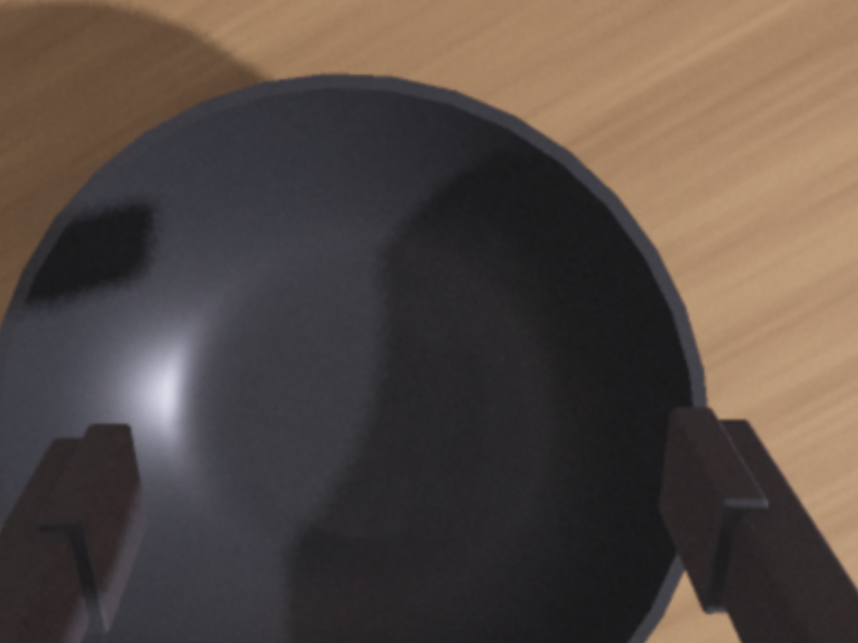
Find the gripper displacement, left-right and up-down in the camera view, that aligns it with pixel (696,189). It needs 0.076 m right and 0.011 m up.
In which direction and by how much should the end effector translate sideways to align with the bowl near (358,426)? Probably 0.010 m left.
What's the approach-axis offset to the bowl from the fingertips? 0.083 m more.
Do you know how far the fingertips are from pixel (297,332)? Roughly 0.099 m.
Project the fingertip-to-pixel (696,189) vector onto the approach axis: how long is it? 0.105 m ahead.
